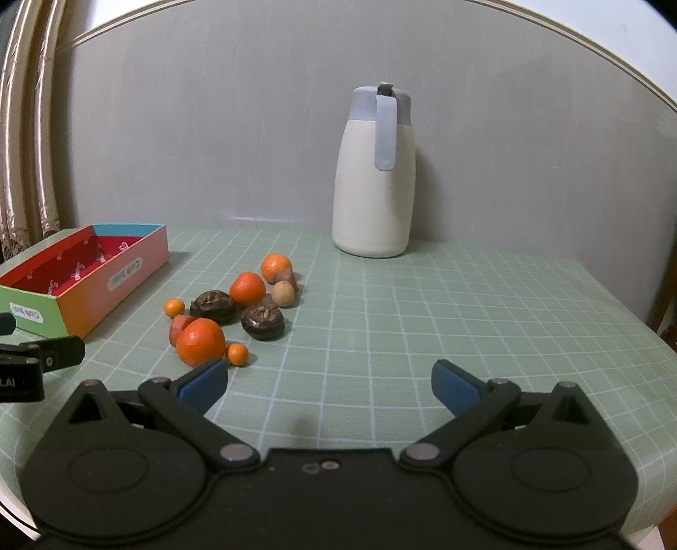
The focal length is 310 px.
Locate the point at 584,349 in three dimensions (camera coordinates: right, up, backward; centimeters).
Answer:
(30.6, -7.4, -28.3)

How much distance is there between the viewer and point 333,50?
450 millimetres

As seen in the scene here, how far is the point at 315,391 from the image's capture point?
9.19 inches

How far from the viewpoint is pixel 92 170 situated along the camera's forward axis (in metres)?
0.572

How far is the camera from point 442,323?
0.331 meters

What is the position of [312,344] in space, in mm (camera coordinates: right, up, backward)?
(-20, -52, -287)

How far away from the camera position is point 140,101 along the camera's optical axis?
19.67 inches

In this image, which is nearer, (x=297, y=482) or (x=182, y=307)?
(x=297, y=482)

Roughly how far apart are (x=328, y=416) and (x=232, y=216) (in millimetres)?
506

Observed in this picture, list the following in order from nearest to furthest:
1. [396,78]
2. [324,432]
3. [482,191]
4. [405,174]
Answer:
[324,432], [405,174], [396,78], [482,191]

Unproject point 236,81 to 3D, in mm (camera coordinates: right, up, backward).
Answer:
(-187, 398, -486)

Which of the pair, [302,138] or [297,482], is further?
[302,138]

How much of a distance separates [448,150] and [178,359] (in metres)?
0.544

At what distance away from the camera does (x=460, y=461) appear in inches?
1.99

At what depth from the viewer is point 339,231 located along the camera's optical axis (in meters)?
0.491

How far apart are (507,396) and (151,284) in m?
0.408

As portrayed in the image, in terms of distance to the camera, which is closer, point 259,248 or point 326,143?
point 259,248

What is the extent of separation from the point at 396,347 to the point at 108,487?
27.4 centimetres

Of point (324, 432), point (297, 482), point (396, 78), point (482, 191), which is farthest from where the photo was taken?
point (482, 191)

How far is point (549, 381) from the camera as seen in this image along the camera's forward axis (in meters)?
0.241

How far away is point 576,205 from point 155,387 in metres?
0.769

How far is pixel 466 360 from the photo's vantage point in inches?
10.75

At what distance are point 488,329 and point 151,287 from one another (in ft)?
1.364
